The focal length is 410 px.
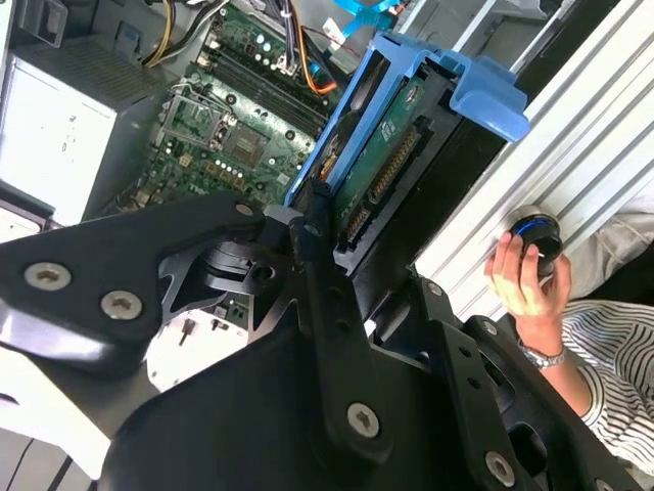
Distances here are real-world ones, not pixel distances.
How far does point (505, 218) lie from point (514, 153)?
8.8 cm

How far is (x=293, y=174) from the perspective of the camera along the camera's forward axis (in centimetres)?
48.9

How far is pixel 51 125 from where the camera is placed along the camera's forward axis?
322 millimetres

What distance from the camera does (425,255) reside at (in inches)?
22.22

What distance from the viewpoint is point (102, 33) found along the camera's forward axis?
1.384 feet

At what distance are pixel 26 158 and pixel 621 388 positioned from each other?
2.996 ft

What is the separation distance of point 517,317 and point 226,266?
1.867ft

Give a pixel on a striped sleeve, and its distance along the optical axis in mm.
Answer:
[613, 349], 776 mm

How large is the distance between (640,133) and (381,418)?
563mm

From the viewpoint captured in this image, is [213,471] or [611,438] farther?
[611,438]

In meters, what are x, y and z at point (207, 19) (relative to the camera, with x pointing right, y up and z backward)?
(-0.118, 0.225, -0.405)

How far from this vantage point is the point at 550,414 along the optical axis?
0.09 metres

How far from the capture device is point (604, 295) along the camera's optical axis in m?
0.83

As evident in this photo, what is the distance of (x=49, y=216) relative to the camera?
1.190 ft

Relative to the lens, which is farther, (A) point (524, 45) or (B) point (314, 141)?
(B) point (314, 141)

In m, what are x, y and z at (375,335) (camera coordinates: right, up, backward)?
(0.016, -0.030, -0.131)

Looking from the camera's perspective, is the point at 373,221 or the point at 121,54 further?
the point at 121,54

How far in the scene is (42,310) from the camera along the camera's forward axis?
6.0cm
